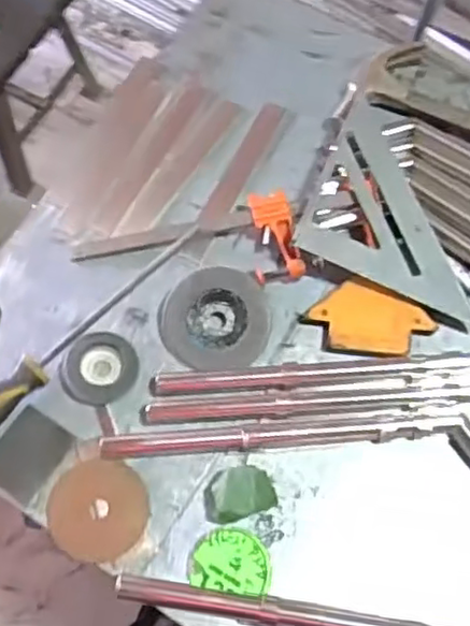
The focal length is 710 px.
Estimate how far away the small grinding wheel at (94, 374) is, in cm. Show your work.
Edge pixels: (58, 369), (139, 369)
Actual size ≈ 7.2 cm
Apparent size = 139 - 58 = 81 px
Depth = focal length · actual size / apparent size = 710 · 7.2 / 81 = 63.1 cm
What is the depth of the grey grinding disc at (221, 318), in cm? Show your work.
Edge pixels: (157, 318), (270, 318)
Actual size ≈ 10.2 cm
Apparent size = 270 - 157 = 113 px
Depth = focal length · actual size / apparent size = 710 · 10.2 / 113 = 64.1 cm
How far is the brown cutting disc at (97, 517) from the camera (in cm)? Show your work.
Edge pixels: (98, 457), (98, 565)
Actual size ≈ 8.9 cm
Apparent size = 565 - 457 = 108 px
Depth = focal length · actual size / apparent size = 710 · 8.9 / 108 = 58.5 cm
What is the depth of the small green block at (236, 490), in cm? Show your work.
Edge pixels: (204, 505), (272, 481)
Actual size ≈ 5.9 cm
Apparent size = √((272 - 204)² + (505 - 481)²) = 72 px
Depth = focal length · actual size / apparent size = 710 · 5.9 / 72 = 58.2 cm
